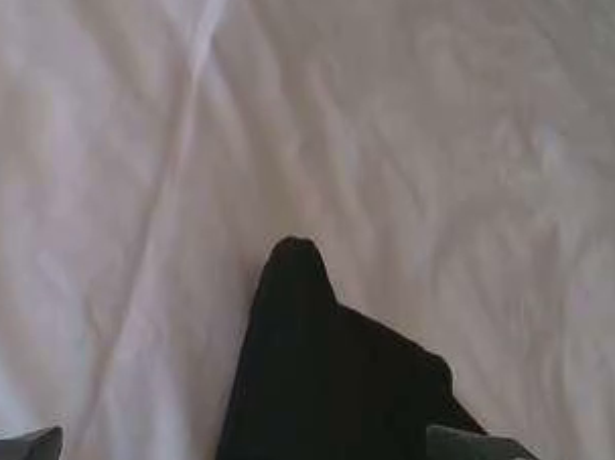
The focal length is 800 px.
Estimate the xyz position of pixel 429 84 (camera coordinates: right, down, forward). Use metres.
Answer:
(0.099, -0.121, 0.689)

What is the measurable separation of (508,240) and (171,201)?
354mm

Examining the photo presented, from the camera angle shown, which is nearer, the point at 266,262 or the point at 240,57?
the point at 266,262

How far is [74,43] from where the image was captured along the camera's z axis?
388 mm

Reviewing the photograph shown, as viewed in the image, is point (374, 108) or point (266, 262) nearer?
point (266, 262)

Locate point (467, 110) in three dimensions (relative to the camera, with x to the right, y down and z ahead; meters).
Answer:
(0.136, -0.103, 0.720)

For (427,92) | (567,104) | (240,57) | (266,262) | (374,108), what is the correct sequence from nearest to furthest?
(266,262)
(240,57)
(374,108)
(427,92)
(567,104)

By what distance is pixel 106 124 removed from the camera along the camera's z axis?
370mm

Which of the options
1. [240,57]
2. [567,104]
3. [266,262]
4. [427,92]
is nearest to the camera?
[266,262]

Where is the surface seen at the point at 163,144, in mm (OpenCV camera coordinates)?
(-71, -42, 389)

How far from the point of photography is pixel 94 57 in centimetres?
39.2

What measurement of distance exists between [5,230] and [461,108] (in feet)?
1.607

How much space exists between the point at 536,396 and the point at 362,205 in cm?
18.8

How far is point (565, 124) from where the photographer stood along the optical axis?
88.2 cm

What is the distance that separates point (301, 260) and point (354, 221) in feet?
0.359

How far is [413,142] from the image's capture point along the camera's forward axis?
0.614 metres

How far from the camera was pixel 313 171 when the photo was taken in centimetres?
49.6

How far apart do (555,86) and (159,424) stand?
726 millimetres

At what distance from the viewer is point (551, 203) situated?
74.5 centimetres

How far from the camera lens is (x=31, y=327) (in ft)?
0.950

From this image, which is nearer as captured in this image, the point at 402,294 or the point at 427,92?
the point at 402,294

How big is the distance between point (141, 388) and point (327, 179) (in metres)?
0.228

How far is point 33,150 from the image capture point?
0.332 m
